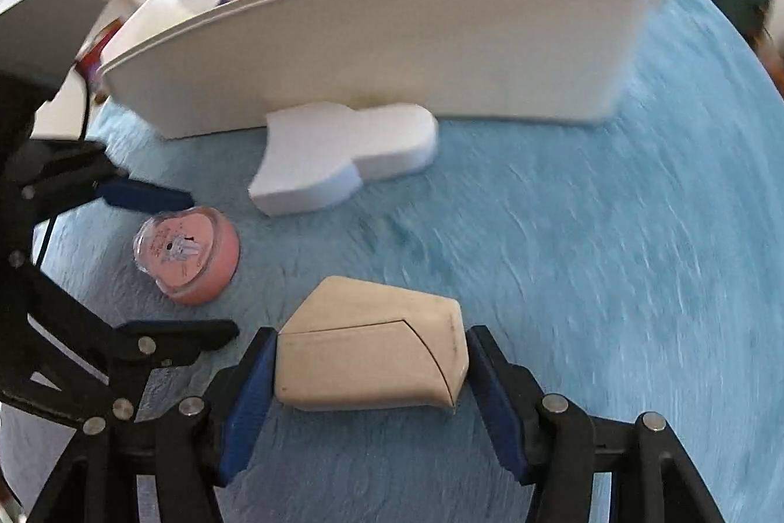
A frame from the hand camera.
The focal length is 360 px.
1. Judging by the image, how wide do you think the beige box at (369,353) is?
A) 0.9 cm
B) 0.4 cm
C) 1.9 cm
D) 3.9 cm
D
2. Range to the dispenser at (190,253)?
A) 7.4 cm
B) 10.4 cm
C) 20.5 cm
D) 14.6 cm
D
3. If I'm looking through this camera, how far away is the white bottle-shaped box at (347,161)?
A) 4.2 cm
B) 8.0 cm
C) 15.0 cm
C
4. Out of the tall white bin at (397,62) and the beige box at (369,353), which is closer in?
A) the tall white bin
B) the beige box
B
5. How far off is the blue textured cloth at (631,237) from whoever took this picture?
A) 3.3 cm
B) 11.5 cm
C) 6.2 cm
B
